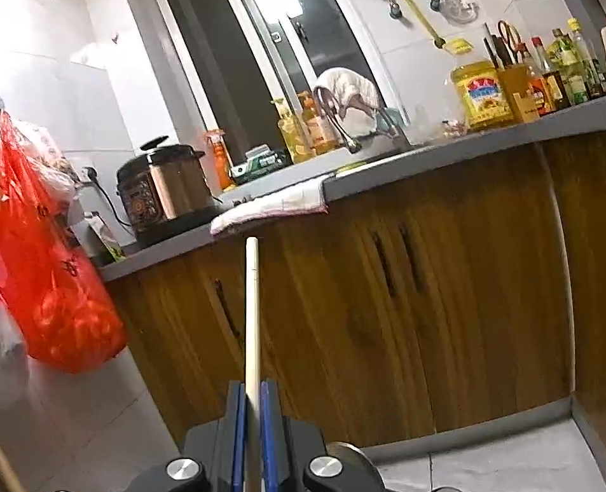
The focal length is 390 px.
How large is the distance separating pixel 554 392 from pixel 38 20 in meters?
2.053

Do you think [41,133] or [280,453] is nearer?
[280,453]

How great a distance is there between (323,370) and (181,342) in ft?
1.316

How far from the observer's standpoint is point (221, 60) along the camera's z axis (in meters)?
1.576

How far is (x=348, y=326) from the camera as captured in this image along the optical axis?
0.922m

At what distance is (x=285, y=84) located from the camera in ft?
5.084

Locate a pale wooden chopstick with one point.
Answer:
(251,314)

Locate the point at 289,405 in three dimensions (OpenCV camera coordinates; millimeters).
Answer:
(-30, 428, 997)

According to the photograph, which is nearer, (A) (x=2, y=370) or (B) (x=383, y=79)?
(A) (x=2, y=370)

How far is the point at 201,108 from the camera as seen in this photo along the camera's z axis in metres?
1.623

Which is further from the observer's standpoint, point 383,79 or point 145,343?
point 383,79

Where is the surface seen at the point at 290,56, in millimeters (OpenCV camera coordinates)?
(-31, -811, 1530)

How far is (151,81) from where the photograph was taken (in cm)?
135.2

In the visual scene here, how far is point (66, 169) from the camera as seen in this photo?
2.804 feet

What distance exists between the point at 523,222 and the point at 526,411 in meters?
0.509

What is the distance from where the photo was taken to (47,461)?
652mm

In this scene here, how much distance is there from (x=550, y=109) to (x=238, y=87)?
121.4 cm

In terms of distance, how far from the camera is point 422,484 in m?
0.870
